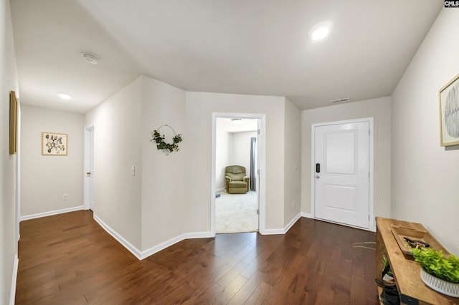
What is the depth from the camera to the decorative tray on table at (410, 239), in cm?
137.8
